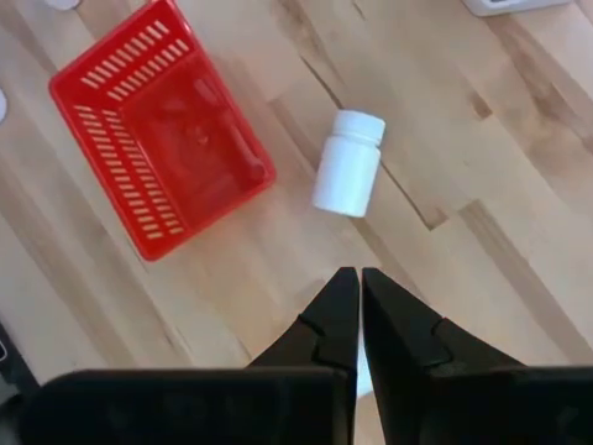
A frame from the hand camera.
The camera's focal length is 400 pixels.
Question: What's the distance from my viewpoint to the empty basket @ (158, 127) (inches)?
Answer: Measured from the camera, the empty basket @ (158, 127) is 13.6 inches away.

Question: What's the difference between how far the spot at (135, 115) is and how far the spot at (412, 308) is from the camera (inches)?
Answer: Seen from the camera, the spot at (135, 115) lies further off than the spot at (412, 308) by about 10.7 inches.

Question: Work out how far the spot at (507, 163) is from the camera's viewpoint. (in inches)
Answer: From the lens, the spot at (507, 163) is about 11.0 inches away.

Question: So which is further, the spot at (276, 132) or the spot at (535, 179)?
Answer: Checking the spot at (276, 132) against the spot at (535, 179), the farther from the camera turns out to be the spot at (276, 132).

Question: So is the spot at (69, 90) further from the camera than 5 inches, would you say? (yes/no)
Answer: yes

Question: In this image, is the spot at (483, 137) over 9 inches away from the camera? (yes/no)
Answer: yes

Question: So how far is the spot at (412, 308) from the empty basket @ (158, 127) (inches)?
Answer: Measured in 3D, the distance from the spot at (412, 308) to the empty basket @ (158, 127) is 12.4 inches.

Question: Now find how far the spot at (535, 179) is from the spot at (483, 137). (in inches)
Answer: The straight-line distance between the spot at (483, 137) and the spot at (535, 179) is 1.9 inches.

